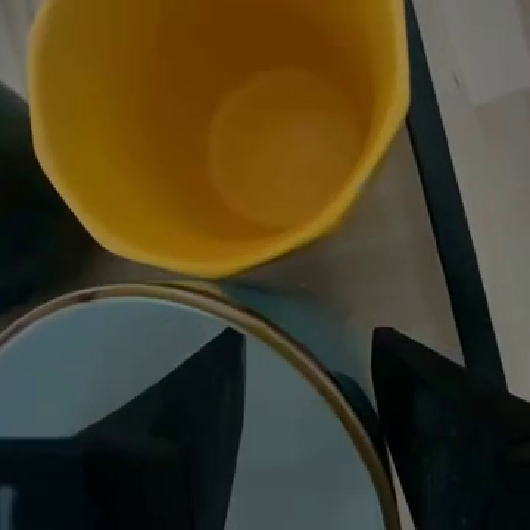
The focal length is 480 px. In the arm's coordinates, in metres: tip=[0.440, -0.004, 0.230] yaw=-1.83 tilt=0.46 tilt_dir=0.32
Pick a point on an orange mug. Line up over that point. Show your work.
Orange mug: pixel (225, 119)
Where the gripper would land: (355, 323)
Gap right in the image: about -0.051 m
Gap up in the image: about 0.084 m
Image right, in the arm's axes = (cos(yaw), sin(yaw)) = (cos(-1.83), sin(-1.83)) = (-0.256, -0.967)
Image up, in the arm's axes = (-sin(yaw), cos(yaw)) = (0.967, -0.256)
Move = gap right * image right + gap up * image up = -0.051 * (-0.256, -0.967) + 0.084 * (0.967, -0.256) = (0.094, 0.028) m
Goal = tip + move = (0.440, -0.004) + (0.094, 0.028) = (0.534, 0.024) m
Length of the move = sqrt(0.094^2 + 0.028^2) = 0.098 m
Lined up before moving (within 0.02 m)? 0.098 >= 0.02, so no
